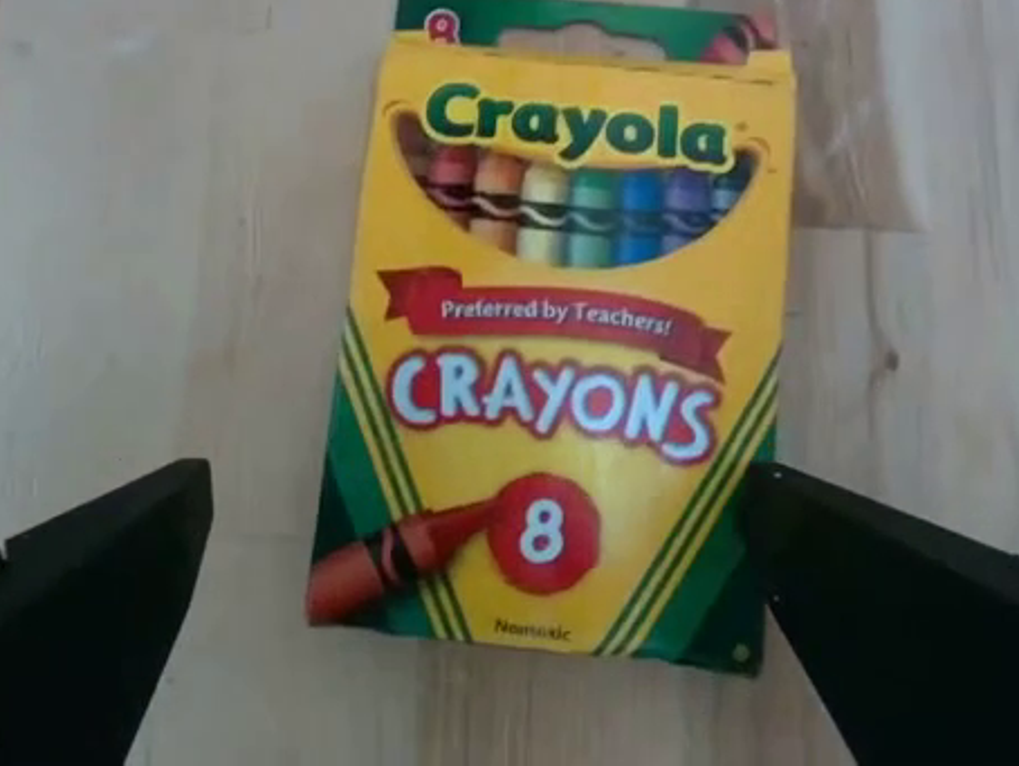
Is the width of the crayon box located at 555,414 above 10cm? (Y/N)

N.

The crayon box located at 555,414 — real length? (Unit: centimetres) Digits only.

11.2

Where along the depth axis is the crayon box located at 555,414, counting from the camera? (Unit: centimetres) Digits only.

11.2

